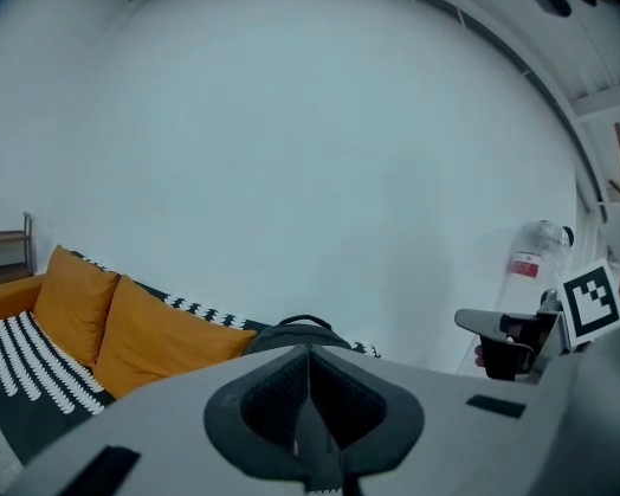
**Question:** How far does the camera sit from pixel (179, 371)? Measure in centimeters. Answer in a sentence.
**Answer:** From the viewpoint of this photo, pixel (179, 371) is 34.1cm away.

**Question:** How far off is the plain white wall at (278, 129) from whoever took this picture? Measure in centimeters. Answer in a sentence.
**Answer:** The camera sees the plain white wall at (278, 129) at a depth of 50.8cm.

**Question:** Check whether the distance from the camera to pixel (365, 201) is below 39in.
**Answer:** Yes.

